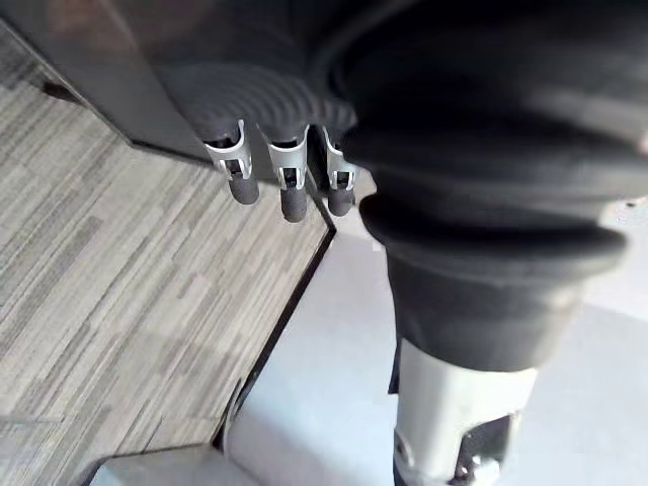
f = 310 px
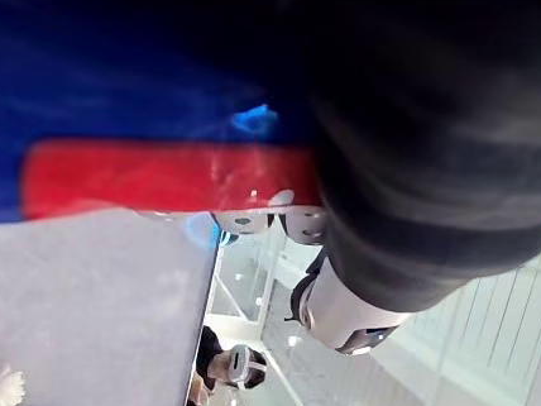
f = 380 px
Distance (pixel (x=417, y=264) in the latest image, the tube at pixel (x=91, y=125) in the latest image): 60mm
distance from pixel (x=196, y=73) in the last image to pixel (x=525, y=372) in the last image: 1118mm
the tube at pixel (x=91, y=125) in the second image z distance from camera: 62mm
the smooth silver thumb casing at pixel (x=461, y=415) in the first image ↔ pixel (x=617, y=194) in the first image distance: 93mm
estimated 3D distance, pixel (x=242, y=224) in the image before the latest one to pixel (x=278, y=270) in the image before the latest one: 311mm
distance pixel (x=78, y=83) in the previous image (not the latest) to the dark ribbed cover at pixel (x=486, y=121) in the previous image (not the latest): 463mm
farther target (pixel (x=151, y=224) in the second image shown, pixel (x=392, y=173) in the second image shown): pixel (x=151, y=224) in the second image shown
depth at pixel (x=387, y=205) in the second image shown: 67mm
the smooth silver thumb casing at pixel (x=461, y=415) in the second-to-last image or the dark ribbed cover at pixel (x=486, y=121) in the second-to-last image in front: the dark ribbed cover
